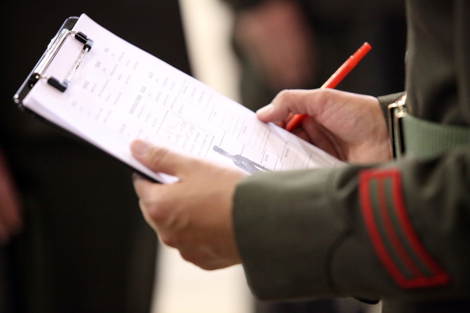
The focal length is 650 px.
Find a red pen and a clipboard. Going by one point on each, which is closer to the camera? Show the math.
Red pen: at (333, 80), depth ≈ 61.0 cm
Clipboard: at (149, 105), depth ≈ 49.1 cm
Comparison: 49.1 < 61.0
Closer to the camera: clipboard
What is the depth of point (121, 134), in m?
0.452
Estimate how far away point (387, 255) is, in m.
0.365
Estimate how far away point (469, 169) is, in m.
0.353
